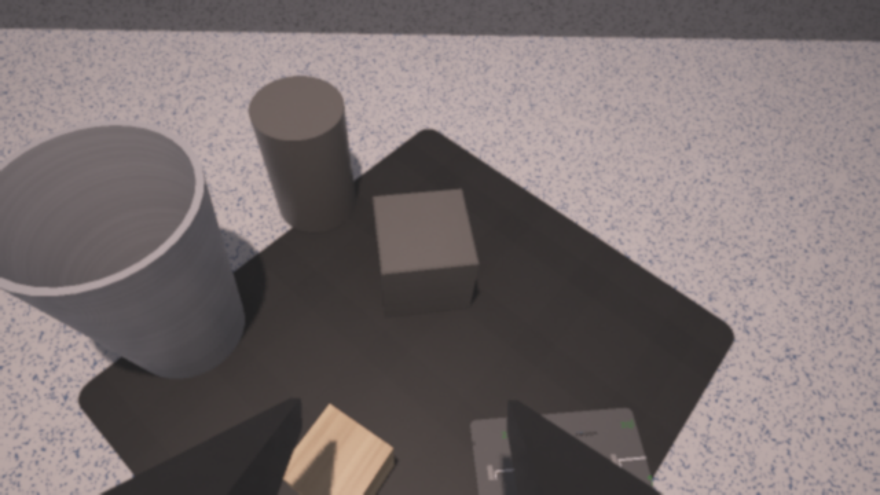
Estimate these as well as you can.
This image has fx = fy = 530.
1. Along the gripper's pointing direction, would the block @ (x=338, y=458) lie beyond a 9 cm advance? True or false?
false
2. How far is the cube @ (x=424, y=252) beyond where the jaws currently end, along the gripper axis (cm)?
about 11 cm
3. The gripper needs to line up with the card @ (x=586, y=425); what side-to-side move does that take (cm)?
9 cm to the right
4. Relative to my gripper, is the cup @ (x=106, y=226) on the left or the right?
left
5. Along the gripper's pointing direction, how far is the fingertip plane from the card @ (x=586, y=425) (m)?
about 0.10 m
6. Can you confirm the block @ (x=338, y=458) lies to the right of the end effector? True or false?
false
